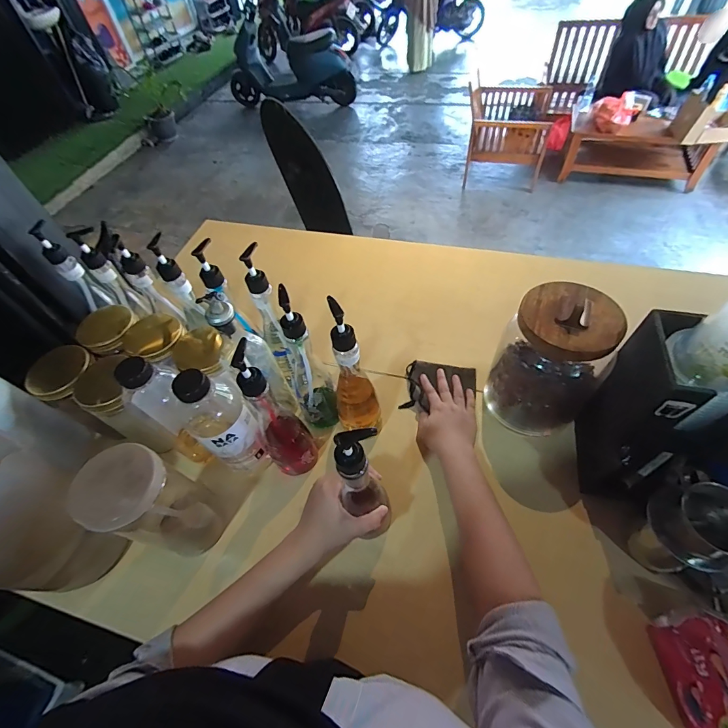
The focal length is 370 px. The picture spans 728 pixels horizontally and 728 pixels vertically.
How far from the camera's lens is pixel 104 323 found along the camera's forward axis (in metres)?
0.626

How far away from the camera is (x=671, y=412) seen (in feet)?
1.296

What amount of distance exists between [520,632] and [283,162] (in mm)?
1194

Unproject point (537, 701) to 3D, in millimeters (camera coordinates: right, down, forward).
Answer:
(137, 266, 290)

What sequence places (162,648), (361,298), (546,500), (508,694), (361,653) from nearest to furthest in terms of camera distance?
(508,694), (162,648), (361,653), (546,500), (361,298)

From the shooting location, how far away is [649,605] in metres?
0.460

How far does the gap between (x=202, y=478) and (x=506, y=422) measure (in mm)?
508

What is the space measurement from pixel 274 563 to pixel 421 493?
0.232 metres

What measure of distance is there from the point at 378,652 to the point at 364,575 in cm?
8.6

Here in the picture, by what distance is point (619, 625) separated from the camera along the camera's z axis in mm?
461

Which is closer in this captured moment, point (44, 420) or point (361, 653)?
point (361, 653)

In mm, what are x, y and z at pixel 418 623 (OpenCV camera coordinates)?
(70, 332, 471)

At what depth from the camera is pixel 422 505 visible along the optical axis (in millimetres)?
554

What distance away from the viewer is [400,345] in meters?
0.734

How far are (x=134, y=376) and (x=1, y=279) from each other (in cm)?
34.1

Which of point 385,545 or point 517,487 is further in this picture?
point 517,487

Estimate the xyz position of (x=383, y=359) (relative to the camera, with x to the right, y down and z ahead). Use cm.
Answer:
(3.9, -0.8, 71.1)

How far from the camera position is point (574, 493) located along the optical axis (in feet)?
1.795

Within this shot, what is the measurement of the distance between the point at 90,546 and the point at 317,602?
1.096 feet

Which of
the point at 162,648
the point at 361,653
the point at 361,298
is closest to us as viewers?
the point at 162,648

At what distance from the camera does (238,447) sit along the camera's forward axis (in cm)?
51.7

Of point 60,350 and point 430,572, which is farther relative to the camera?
point 60,350

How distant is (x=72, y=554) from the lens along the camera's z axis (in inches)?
20.16
